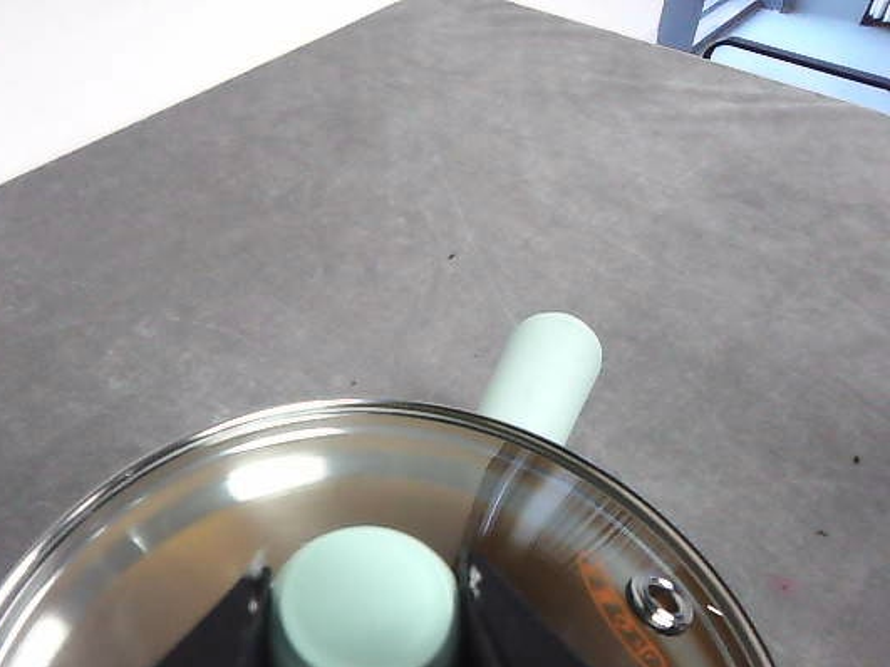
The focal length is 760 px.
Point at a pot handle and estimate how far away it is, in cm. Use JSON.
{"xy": [543, 371], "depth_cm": 24.2}
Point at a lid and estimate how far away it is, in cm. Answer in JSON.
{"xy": [153, 555], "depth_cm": 16.6}
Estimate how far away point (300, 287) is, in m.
0.450
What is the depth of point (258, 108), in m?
0.595
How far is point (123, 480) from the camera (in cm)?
16.8
